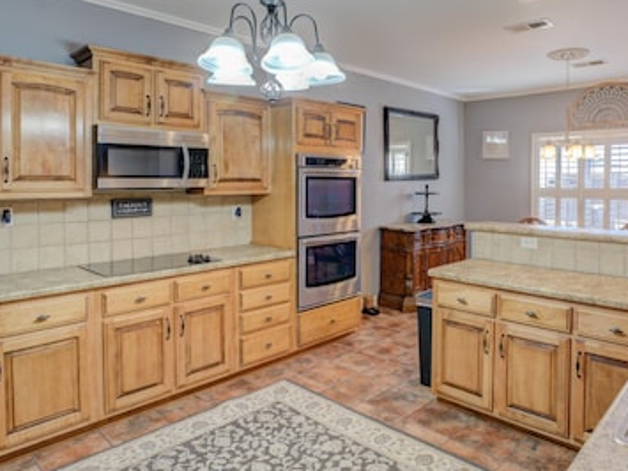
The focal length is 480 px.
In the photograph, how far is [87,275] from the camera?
3.08m

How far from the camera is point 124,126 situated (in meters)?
3.09

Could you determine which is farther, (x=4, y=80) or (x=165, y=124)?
(x=165, y=124)

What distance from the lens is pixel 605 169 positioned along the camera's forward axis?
18.2 feet

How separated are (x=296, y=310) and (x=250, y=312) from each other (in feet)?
1.44

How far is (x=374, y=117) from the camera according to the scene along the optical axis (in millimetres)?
5310

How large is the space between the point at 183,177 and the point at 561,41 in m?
3.30

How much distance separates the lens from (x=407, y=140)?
5.81 meters

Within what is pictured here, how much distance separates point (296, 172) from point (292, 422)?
1.78m

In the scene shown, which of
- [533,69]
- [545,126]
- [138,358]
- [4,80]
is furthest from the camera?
[545,126]

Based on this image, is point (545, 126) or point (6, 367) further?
point (545, 126)

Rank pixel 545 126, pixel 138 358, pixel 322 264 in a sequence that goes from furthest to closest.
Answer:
1. pixel 545 126
2. pixel 322 264
3. pixel 138 358

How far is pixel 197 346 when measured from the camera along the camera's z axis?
3.41m

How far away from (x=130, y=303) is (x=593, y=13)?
12.0 ft

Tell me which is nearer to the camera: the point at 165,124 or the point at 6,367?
the point at 6,367

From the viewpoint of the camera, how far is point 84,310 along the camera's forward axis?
2.91m

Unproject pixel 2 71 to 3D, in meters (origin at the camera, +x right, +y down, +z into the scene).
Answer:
(-1.62, -0.88, 2.68)

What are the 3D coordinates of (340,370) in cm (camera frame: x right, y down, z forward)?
(22, 99, 375)

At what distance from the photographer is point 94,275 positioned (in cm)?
307

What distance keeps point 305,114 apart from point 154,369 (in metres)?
2.10

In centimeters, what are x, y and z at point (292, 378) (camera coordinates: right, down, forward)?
(-13, 100, 366)

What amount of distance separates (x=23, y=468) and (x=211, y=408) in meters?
0.96

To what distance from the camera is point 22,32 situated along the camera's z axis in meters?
3.00
